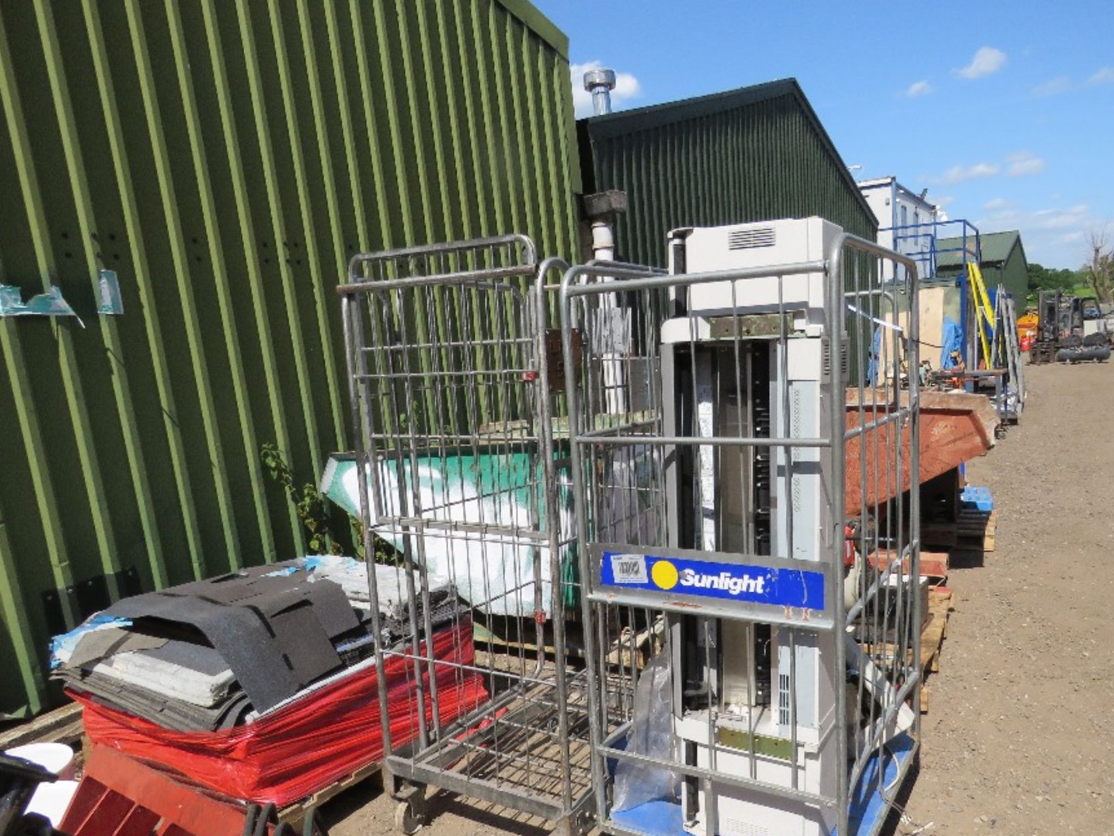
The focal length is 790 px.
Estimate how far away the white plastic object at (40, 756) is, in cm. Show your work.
Opposite edges: (10, 748), (72, 778)
Physical size ≈ 28.3 cm
Size in pixels = sqrt((72 - 10)^2 + (778 - 748)^2) = 69 px
Distance = focal length * physical size / size in pixels = 790 * 28.3 / 69 = 324.0 cm
